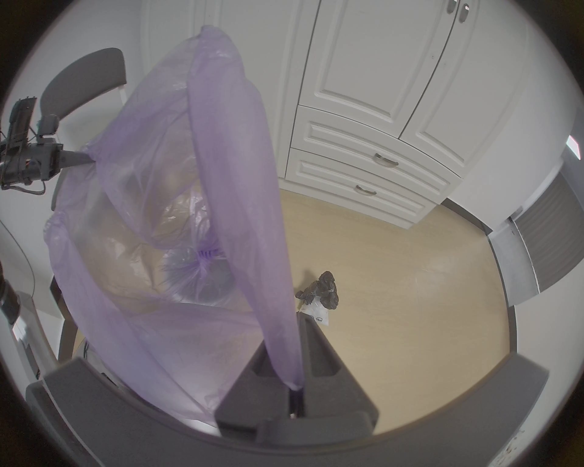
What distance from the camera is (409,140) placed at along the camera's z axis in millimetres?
465

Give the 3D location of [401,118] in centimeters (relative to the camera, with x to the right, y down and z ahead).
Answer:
(39.1, -41.3, 41.3)

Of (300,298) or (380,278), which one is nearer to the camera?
(300,298)

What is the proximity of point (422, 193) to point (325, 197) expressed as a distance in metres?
0.496

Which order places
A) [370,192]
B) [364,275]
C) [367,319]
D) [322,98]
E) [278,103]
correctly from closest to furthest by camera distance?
1. [322,98]
2. [278,103]
3. [367,319]
4. [364,275]
5. [370,192]

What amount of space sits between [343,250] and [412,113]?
62.1cm

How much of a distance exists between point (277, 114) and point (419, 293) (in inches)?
40.95

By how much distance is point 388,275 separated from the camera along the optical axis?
0.666 m

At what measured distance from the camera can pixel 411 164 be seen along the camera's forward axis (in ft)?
1.744

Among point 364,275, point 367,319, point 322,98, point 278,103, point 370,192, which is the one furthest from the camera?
point 370,192

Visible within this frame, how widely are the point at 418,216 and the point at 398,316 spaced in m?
0.548

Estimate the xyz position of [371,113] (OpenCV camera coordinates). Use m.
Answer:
(0.282, -0.424, 0.439)

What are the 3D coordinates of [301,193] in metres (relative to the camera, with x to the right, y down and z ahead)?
(0.054, -0.221, 0.848)

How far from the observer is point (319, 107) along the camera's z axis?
47.0cm

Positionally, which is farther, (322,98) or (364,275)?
(364,275)

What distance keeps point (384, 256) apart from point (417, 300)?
0.933 feet

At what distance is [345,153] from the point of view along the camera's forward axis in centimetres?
59.0

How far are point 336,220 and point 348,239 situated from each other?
119mm

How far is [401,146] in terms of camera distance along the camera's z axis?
1.606ft

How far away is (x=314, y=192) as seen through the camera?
2.697 ft

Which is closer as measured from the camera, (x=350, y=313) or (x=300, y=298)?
(x=300, y=298)

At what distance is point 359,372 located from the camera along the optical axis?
0.434 metres

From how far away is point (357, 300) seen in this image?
1.913 feet
